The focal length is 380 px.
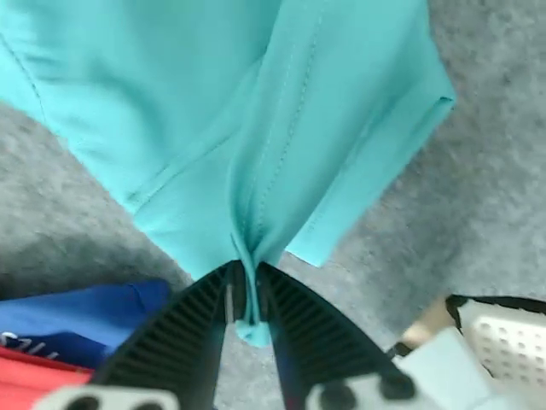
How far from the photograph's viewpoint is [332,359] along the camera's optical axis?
0.09 meters

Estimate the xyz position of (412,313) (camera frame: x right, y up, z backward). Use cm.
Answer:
(8.3, -6.4, -22.8)

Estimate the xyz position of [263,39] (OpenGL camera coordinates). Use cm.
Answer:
(-0.4, 7.2, -16.7)

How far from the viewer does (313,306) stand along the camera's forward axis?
0.345 feet

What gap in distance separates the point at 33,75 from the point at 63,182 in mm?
56

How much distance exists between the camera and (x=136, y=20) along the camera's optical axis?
0.16 metres

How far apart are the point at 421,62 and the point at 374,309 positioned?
137 millimetres

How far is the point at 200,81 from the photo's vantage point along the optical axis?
0.567 feet

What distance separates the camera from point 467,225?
0.21m

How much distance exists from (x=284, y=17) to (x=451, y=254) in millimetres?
153

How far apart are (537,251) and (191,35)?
8.37 inches

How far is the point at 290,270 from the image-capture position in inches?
8.60

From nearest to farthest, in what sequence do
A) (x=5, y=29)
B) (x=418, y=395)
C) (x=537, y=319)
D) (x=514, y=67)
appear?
(x=418, y=395)
(x=5, y=29)
(x=514, y=67)
(x=537, y=319)

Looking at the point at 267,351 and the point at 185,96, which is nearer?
the point at 185,96

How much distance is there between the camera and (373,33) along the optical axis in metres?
0.15

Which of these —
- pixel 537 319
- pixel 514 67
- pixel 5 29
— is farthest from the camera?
pixel 537 319

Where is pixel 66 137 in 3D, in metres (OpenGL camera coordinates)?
(-0.094, 0.032, -0.178)

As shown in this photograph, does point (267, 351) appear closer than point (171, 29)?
No

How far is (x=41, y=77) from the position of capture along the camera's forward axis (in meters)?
0.17

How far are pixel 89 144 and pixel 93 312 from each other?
0.08 m

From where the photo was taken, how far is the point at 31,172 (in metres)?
0.20

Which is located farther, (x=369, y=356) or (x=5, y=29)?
(x=5, y=29)

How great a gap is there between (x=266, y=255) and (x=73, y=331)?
106 millimetres
